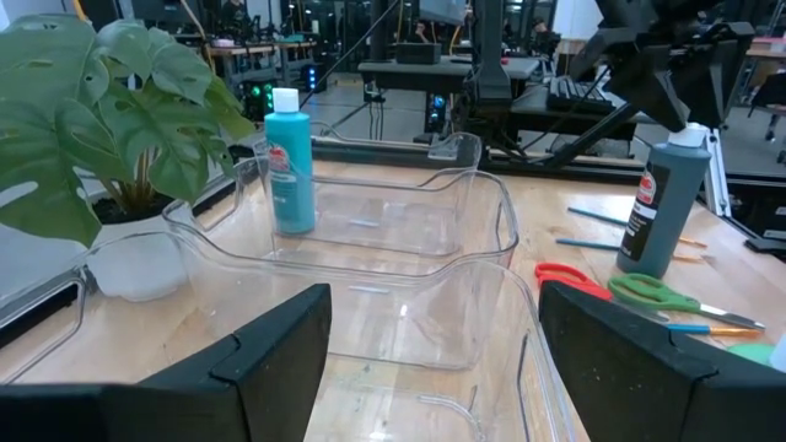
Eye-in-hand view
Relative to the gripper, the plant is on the left.
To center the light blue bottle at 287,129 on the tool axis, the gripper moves 126mm left and 7mm up.
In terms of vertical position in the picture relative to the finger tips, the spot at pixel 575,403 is further down.
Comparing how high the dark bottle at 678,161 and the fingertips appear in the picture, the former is higher.
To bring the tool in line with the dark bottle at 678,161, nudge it right.
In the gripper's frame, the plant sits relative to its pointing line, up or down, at 24mm up.
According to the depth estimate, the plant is 254mm from the camera.
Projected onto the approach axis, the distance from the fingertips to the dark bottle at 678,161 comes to 269mm.
